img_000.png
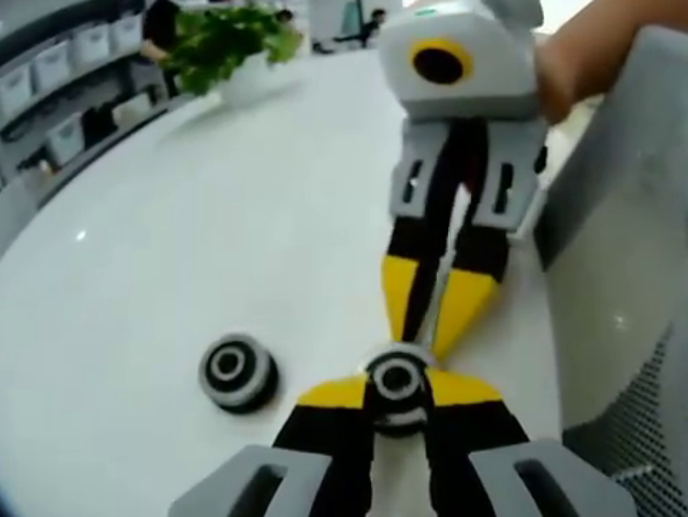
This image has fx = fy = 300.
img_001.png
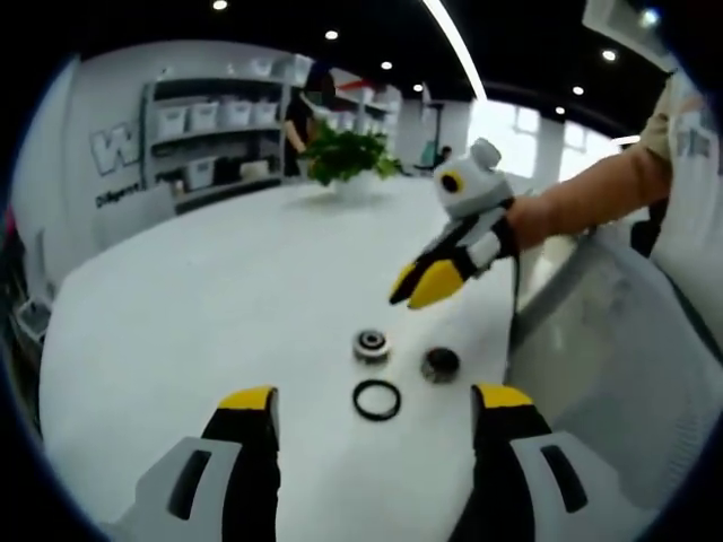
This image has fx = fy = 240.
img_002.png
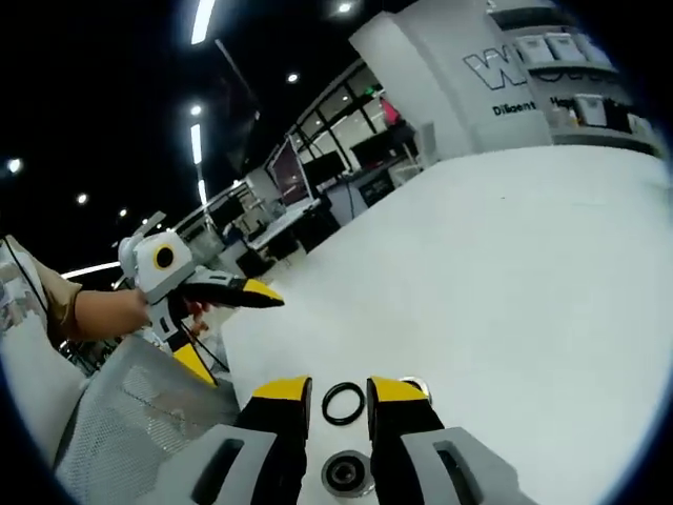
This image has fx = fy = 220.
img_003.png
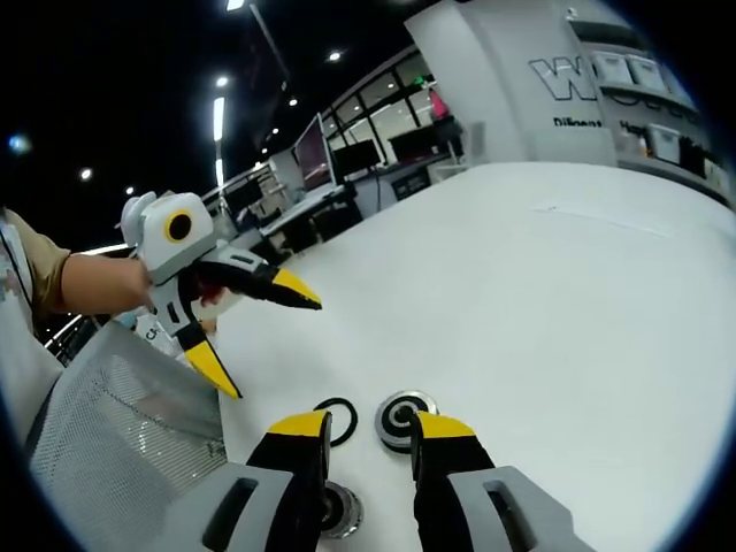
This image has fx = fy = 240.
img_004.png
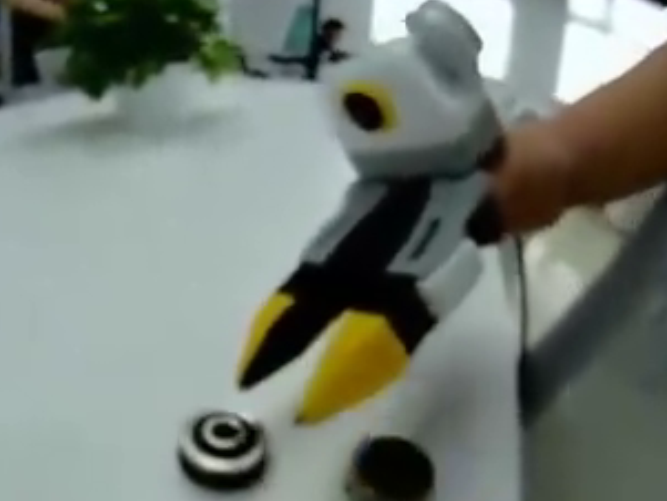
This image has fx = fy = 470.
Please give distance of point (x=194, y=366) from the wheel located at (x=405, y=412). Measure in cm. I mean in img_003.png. 14.5 cm
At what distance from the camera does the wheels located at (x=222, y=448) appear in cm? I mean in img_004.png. 19.3 cm
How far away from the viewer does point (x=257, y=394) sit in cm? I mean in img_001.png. 9.2 cm
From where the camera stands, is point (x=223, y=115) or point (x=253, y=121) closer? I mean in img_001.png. point (x=223, y=115)
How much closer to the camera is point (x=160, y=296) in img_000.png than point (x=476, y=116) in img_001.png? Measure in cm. 351.5 cm
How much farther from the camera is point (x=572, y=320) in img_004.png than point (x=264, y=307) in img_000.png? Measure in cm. 12.3 cm
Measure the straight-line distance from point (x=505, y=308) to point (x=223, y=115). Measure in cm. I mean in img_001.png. 234.9 cm
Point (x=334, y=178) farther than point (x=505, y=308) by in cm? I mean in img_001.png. 49.0 cm
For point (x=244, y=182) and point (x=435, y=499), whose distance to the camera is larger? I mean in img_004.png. point (x=244, y=182)
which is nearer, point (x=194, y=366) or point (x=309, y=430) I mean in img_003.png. point (x=309, y=430)
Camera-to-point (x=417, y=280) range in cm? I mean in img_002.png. 29.9 cm
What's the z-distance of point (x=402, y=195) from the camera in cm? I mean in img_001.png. 104.0 cm
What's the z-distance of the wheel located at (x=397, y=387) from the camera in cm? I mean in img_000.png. 12.7 cm
